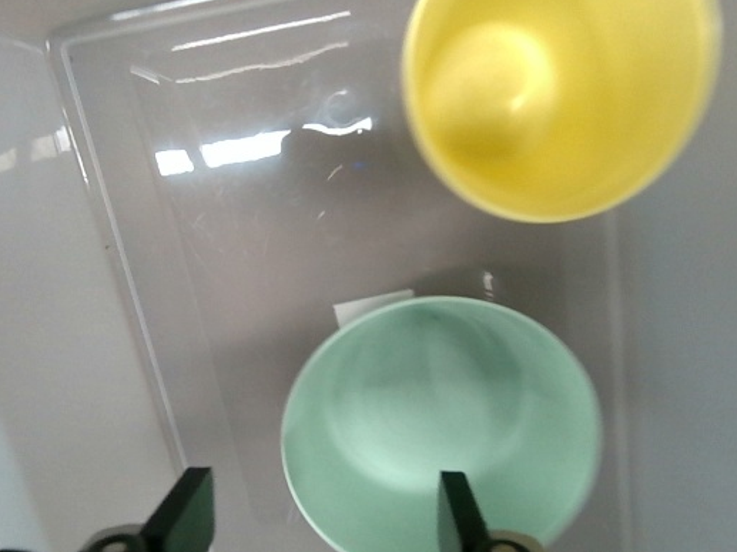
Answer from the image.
Give me the depth of point x=526, y=0. Answer in centimeters. Leave out the unit. 19.2
What margin of depth does the bowl @ x=442, y=427 have over point x=451, y=541 in centimeters? Leave out the unit. 12.9
What is the distance between the camera and point x=714, y=460 in centimeters? Leave out the unit. 26.3
Which is at less depth: point x=208, y=22 or point x=682, y=57? point x=682, y=57
How far is point x=221, y=133 from me, looking through this camera in centimeters? Leave out the unit. 23.2
how far away is point x=140, y=70 from the camera in this shot
Answer in centimeters. Leave out the unit. 22.7
